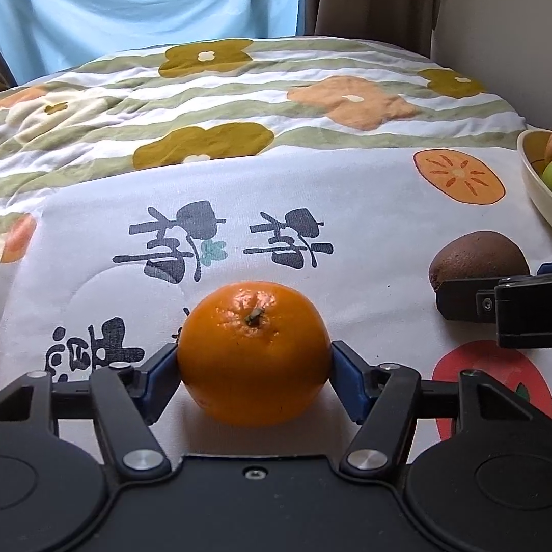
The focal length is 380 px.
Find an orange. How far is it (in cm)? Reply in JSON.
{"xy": [254, 352], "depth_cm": 12.2}
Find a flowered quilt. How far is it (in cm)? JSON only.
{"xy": [211, 105], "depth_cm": 76.7}
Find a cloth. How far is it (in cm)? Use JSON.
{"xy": [364, 227], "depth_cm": 23.9}
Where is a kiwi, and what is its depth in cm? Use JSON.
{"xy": [478, 260], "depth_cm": 17.5}
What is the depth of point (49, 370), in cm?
17.0
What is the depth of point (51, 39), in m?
1.137
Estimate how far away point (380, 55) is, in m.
1.006
